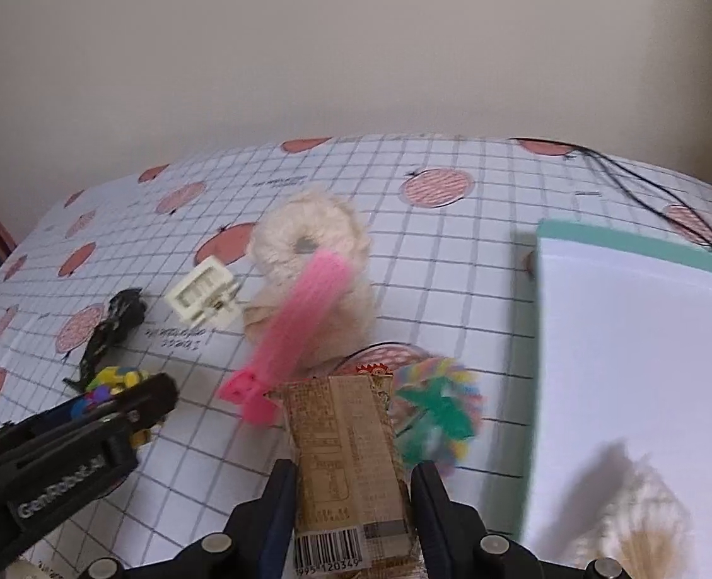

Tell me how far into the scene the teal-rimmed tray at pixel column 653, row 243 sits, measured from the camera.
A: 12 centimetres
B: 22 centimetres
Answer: B
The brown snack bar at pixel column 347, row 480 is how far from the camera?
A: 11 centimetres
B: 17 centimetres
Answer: A
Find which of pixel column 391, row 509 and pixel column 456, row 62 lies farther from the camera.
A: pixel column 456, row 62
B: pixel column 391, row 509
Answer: A
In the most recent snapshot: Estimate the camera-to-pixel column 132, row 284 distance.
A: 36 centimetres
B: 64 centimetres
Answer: A
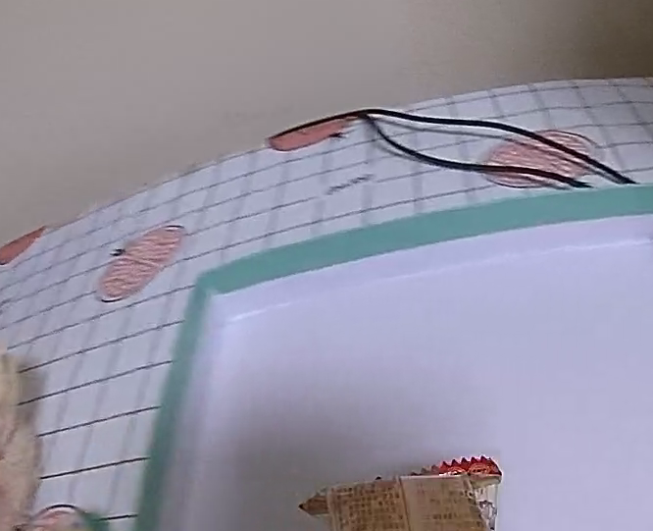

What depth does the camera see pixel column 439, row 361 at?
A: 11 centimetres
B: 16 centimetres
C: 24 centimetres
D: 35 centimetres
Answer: C
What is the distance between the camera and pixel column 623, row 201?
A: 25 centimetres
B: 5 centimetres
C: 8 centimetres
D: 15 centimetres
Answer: A
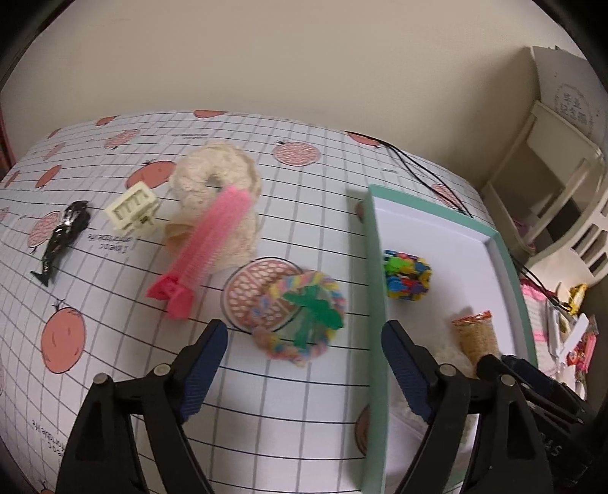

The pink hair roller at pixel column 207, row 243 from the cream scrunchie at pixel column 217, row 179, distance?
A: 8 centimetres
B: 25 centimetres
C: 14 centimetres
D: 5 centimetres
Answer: A
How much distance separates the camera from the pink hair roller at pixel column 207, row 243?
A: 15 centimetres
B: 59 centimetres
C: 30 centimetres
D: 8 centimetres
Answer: A
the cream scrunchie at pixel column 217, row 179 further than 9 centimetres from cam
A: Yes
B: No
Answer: A
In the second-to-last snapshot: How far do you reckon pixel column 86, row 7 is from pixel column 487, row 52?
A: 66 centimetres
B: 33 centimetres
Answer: B
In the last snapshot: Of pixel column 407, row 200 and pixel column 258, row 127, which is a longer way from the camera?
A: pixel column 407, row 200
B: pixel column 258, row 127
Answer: B
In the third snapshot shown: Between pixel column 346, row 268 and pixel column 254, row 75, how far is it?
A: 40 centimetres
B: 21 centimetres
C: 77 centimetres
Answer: A
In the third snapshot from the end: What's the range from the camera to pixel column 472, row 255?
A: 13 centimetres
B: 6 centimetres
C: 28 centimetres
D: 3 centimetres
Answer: C
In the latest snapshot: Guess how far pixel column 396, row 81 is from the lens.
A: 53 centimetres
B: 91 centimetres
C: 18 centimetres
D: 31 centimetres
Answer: D
